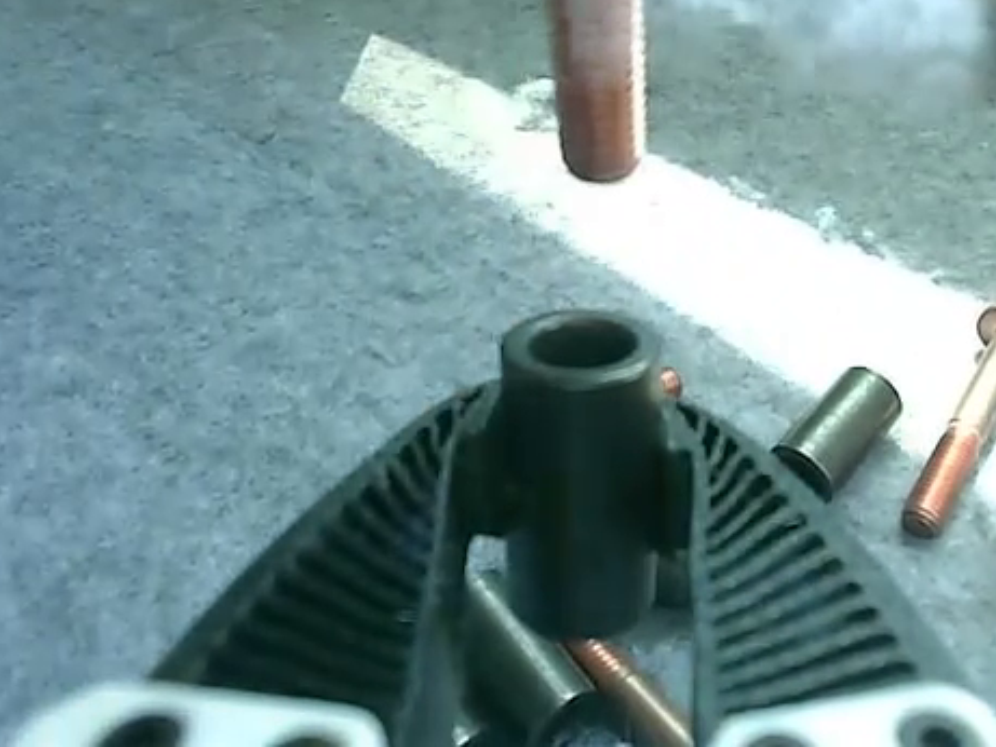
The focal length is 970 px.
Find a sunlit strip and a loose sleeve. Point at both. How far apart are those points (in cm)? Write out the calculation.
Sunlit strip: pixel (781, 273), depth ≈ 29.0 cm
Loose sleeve: pixel (835, 430), depth ≈ 22.6 cm
Difference in the image plane ≈ 3.4 cm
Depth difference = 29.0 - 22.6 = 6.4 cm
Distance = √(difference in the image plane² + depth difference²) = √(3.4² + 6.4²) = 7.2 cm
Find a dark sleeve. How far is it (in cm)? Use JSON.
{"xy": [582, 512], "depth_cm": 11.2}
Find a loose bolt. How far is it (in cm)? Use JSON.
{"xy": [968, 411], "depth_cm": 23.8}
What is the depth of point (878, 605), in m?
0.087
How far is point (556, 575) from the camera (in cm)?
11.6
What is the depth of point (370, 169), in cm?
33.2
